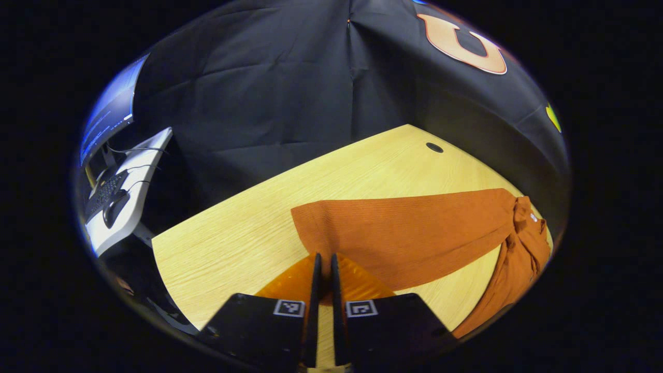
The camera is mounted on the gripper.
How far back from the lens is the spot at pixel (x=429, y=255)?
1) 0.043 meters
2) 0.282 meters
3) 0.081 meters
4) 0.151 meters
4
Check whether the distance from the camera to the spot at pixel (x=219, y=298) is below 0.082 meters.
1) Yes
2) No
2
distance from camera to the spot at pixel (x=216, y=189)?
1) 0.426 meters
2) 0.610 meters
2
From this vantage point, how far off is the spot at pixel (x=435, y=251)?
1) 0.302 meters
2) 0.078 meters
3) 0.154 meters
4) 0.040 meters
3
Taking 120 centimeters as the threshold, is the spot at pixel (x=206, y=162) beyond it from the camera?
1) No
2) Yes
1
